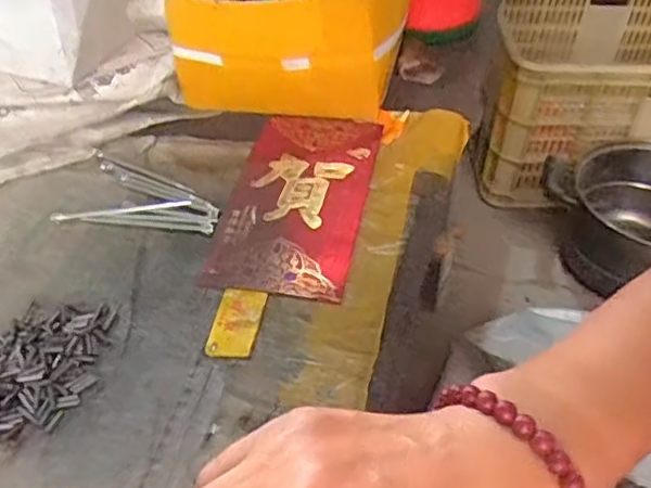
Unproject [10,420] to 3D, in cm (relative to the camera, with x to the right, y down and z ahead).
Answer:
(-15.3, 8.5, 32.3)

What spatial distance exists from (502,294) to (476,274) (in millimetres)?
59

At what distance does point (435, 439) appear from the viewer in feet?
0.75

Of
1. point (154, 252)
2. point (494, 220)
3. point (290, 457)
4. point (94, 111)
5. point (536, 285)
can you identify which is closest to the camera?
point (290, 457)

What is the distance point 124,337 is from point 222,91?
0.716ft

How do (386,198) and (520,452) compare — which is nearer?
(520,452)

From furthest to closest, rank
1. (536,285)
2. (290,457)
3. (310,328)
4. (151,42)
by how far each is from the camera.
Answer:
(536,285), (151,42), (310,328), (290,457)

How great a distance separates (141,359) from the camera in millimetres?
350

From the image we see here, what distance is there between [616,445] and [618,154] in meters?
1.04

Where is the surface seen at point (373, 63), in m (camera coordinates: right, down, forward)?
(0.034, -0.127, 0.469)

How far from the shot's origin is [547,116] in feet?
3.77

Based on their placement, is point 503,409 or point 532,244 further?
point 532,244

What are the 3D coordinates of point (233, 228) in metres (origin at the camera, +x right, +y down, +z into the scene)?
(-0.057, -0.010, 0.415)

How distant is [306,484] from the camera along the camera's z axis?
0.672 ft

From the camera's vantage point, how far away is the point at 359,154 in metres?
0.46

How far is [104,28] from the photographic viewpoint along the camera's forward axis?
0.56 meters

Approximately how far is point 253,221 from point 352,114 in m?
0.14

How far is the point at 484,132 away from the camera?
120.4 centimetres

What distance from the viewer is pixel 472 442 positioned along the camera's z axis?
0.747 ft

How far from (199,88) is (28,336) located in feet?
0.76

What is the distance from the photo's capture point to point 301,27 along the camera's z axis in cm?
44.3

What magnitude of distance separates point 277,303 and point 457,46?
301 millimetres

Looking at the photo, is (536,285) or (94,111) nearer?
(94,111)
